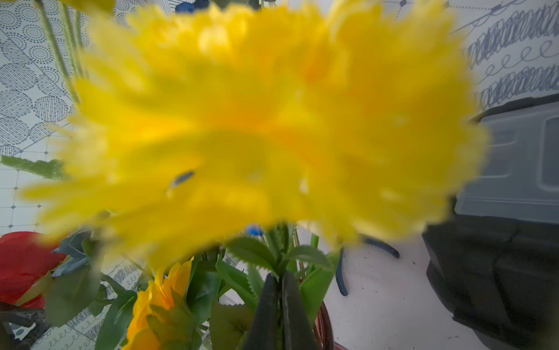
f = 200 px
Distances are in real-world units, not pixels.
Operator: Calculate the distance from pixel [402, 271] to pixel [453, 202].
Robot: Estimated: 0.212 metres.
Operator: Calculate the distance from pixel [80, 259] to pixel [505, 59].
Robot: Estimated: 0.492 metres.
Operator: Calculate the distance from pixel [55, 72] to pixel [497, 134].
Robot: Estimated: 0.856 metres.
